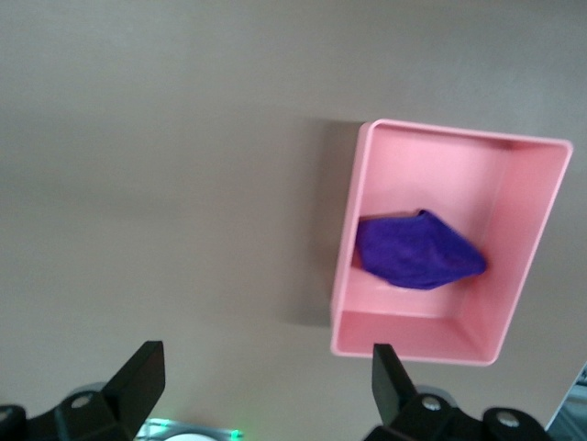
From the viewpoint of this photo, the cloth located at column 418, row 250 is 52.0 cm away.
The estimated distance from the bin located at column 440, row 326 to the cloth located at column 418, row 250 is 15.5 cm.
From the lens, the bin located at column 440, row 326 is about 58.1 cm away.
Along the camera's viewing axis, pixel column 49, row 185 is 51.1 cm out.
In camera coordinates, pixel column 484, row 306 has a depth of 54.7 cm.
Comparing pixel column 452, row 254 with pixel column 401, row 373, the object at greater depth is pixel column 452, row 254.
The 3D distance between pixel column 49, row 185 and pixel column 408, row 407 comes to 57.5 cm.
